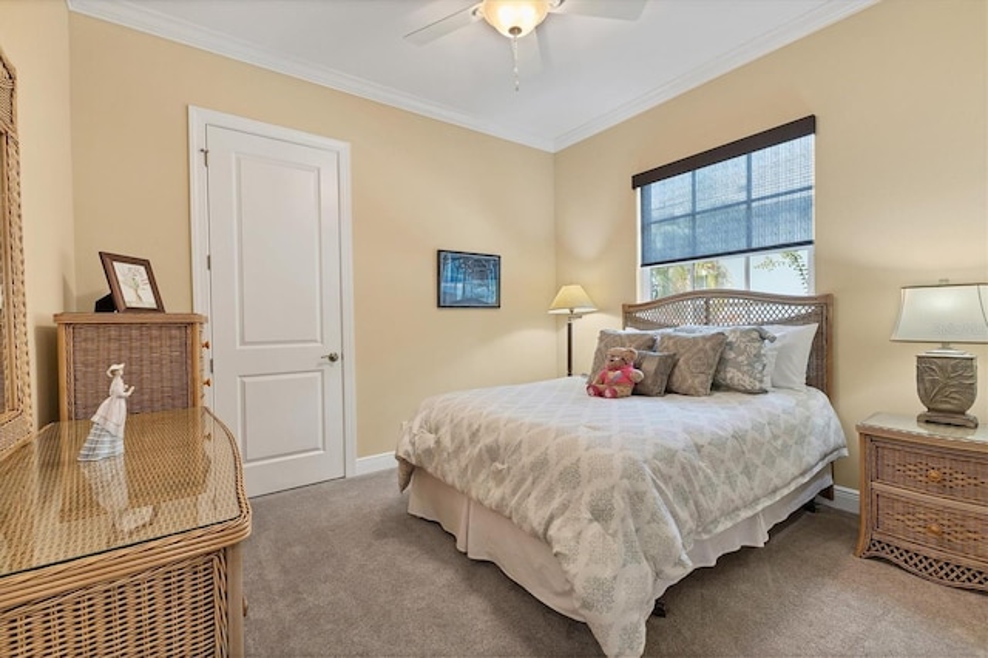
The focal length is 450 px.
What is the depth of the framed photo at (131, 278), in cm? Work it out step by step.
Edges: (98, 253), (164, 311)
Physical span ≈ 42.3 cm
Apparent span = √((164 - 98)² + (311 - 253)²) = 88 px
Distance = focal length × physical span / apparent span = 450 × 42.3 / 88 = 216.3 cm
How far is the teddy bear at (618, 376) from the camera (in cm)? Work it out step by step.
Edges: (592, 378), (643, 378)
Physical span ≈ 28.3 cm
Apparent span = 643 - 592 = 51 px
Distance = focal length × physical span / apparent span = 450 × 28.3 / 51 = 249.7 cm
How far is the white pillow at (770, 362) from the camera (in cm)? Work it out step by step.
Edges: (770, 341), (770, 390)
Physical span ≈ 27.6 cm
Apparent span = 390 - 341 = 49 px
Distance = focal length × physical span / apparent span = 450 × 27.6 / 49 = 253.5 cm
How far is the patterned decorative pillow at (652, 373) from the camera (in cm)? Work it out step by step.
Edges: (654, 351), (654, 396)
Physical span ≈ 25.3 cm
Apparent span = 396 - 351 = 45 px
Distance = focal length × physical span / apparent span = 450 × 25.3 / 45 = 253.0 cm
